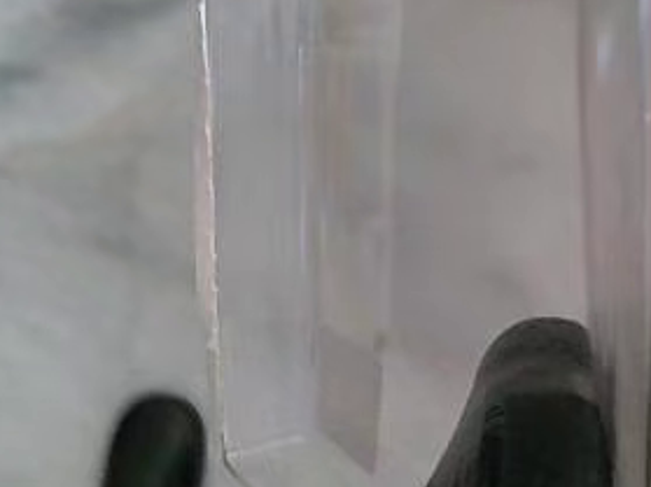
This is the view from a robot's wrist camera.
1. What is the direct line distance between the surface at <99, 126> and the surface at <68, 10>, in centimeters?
approx. 11.2 centimeters
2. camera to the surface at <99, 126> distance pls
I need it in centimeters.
approx. 78.9 centimeters
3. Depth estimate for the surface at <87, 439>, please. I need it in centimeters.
approx. 73.0 centimeters
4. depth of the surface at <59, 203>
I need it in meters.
approx. 0.780 meters
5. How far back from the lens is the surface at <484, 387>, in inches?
approx. 2.9 inches
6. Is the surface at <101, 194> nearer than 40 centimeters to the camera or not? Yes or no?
no
